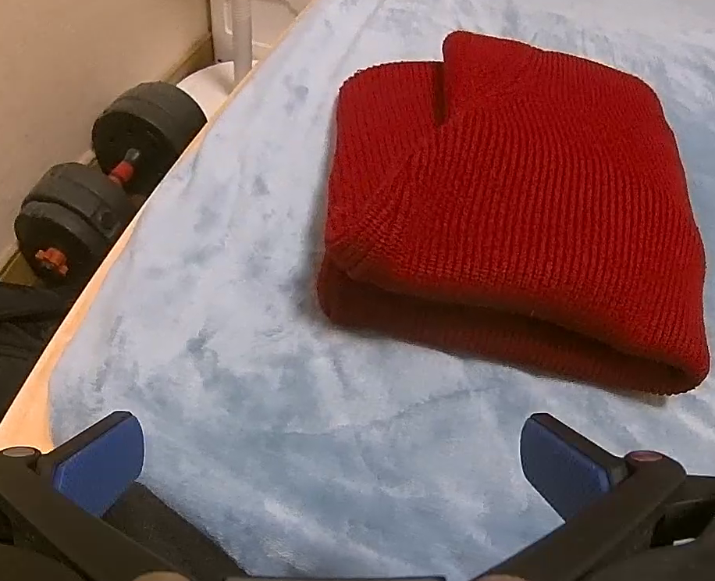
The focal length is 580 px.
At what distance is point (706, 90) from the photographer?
0.628 m

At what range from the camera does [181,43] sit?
1129 mm

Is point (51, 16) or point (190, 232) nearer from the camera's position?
point (190, 232)

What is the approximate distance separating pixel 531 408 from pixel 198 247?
9.05 inches

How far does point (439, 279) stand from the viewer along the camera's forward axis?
303mm

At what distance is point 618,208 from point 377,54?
0.312 meters

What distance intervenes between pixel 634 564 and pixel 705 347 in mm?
304

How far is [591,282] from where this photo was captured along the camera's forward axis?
0.999 feet

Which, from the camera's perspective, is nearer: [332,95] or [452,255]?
[452,255]

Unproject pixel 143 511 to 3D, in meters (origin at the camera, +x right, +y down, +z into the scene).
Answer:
(-0.107, 0.112, 0.266)

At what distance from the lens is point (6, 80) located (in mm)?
685

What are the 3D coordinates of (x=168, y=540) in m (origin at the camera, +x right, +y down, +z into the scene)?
(-0.092, 0.123, 0.259)

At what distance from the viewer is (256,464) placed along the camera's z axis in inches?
11.16

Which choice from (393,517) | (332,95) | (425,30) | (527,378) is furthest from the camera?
(425,30)

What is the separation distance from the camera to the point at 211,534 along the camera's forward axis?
0.265m

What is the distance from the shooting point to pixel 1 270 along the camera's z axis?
0.794 m

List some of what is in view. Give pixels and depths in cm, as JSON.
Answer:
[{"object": "red hat", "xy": [509, 208], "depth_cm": 32.3}, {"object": "bed", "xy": [274, 458], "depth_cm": 28.6}]

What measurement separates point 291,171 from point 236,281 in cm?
11.2
